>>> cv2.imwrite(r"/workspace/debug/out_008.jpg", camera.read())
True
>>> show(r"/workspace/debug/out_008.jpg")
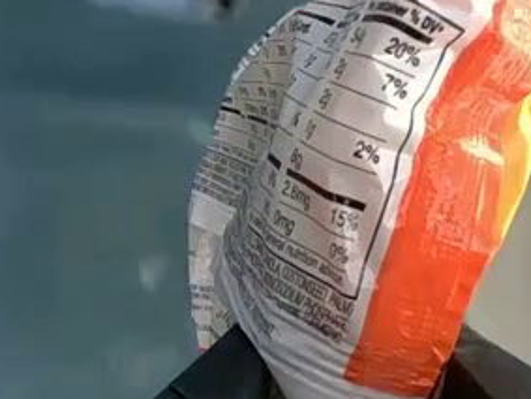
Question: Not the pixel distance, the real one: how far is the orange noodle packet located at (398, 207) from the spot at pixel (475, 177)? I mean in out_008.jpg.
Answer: 10 mm

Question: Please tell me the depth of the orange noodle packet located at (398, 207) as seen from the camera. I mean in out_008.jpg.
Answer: 74 mm

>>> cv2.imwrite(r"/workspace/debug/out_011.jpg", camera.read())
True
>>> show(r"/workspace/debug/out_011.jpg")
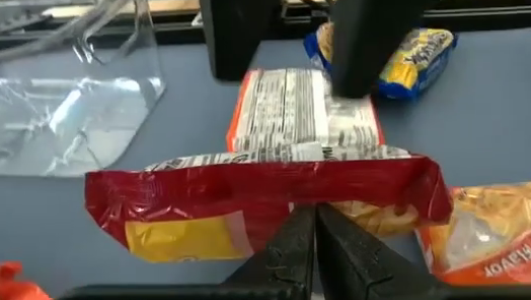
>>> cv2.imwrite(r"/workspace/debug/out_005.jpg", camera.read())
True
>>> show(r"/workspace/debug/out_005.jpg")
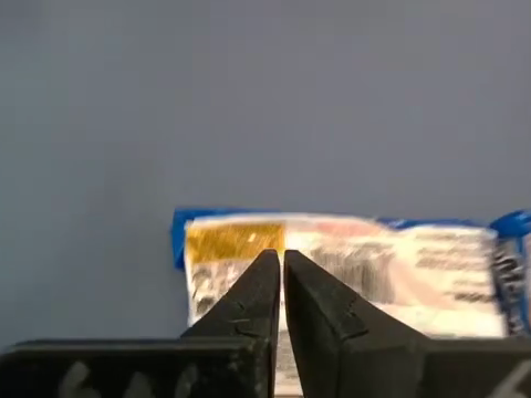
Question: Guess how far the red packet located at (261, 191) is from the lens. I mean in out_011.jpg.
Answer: 102 mm

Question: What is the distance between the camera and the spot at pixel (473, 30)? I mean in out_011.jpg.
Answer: 361 mm

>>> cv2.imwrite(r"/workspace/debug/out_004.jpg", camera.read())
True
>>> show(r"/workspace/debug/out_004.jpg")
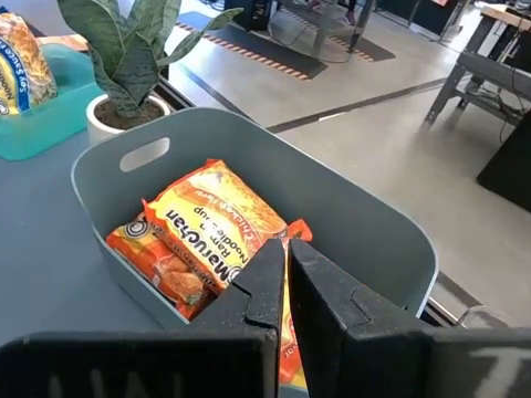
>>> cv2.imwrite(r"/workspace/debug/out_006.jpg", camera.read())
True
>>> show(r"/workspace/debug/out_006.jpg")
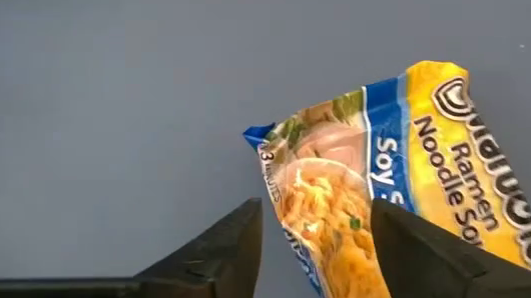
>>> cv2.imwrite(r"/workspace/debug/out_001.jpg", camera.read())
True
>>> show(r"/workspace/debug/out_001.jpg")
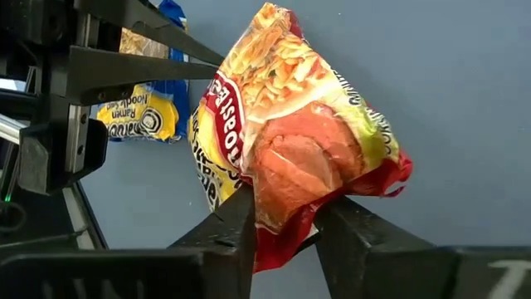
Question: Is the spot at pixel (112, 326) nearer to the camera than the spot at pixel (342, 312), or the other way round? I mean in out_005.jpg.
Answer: the spot at pixel (342, 312)

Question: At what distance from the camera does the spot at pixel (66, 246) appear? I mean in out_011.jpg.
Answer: 213 mm

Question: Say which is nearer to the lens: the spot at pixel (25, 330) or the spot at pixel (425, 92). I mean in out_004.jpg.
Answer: the spot at pixel (25, 330)

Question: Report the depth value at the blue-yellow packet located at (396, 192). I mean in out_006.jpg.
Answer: 129 mm

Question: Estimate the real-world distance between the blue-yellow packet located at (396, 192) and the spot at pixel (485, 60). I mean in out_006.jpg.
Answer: 97 mm

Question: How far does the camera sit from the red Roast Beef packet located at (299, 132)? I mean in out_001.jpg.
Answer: 84 mm

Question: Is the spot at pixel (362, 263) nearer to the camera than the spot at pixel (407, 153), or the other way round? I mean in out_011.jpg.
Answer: the spot at pixel (362, 263)

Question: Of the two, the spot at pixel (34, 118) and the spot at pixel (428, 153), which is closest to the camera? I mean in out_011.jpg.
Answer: the spot at pixel (428, 153)

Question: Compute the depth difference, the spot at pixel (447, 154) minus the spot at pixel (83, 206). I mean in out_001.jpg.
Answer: -214 mm

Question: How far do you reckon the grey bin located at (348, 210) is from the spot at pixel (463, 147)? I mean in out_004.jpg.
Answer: 2614 mm

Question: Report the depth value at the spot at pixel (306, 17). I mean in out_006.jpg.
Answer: 174 mm

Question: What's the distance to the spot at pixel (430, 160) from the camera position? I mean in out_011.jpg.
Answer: 97 mm

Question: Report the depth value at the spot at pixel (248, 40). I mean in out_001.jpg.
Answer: 120 mm

